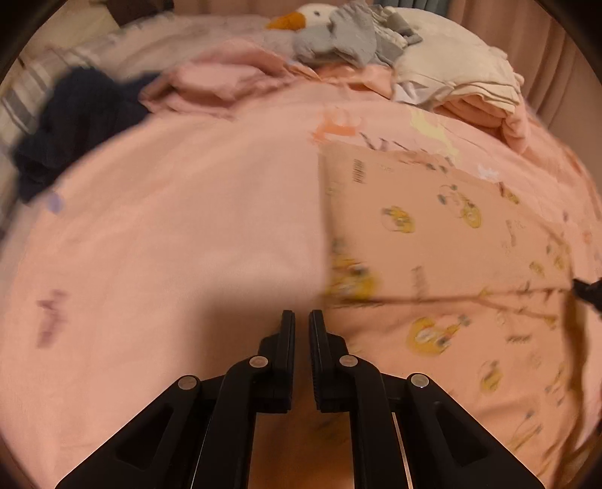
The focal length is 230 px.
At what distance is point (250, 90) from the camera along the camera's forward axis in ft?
0.836

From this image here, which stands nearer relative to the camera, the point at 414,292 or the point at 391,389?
the point at 391,389

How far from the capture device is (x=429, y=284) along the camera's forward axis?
0.439ft

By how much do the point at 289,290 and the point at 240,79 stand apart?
0.924 feet

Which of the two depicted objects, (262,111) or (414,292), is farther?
(262,111)

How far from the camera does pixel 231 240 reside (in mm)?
153

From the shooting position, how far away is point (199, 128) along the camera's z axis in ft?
0.714

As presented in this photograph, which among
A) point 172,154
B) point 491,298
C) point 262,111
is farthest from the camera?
point 262,111

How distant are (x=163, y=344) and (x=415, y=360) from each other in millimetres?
150

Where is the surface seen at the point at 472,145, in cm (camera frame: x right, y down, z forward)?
(26.3, -17.3, 25.2)

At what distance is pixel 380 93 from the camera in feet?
1.002

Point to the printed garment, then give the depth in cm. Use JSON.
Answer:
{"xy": [432, 245], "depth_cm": 14.7}

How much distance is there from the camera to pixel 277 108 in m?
0.231

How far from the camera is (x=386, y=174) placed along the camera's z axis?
17.8 cm

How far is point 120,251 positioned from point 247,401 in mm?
159

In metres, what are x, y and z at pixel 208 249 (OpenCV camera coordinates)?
(-0.062, -0.005, 0.148)

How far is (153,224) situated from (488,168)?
0.405 metres

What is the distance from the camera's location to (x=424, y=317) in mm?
128
